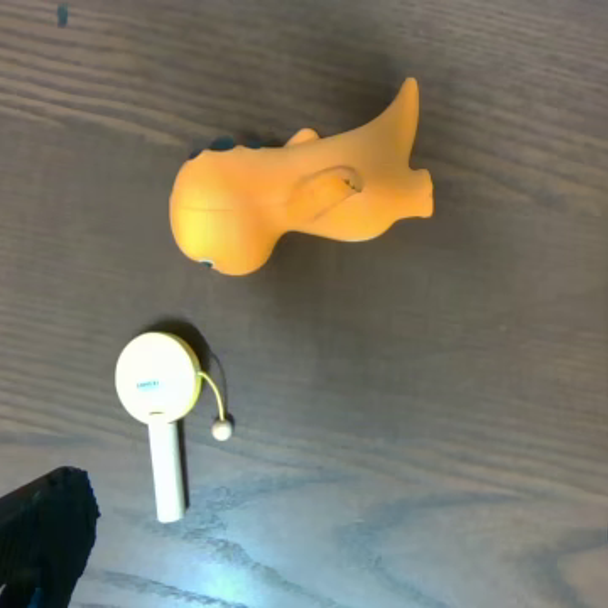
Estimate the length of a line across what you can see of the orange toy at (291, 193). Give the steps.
Actual size ≈ 13.1 cm
Opposite edges: (174, 235), (410, 151)
Apparent size = √((410 − 174)² + (235 − 151)²) = 251 px
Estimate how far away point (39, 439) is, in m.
0.306
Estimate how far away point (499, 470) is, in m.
0.325
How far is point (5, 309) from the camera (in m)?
0.314
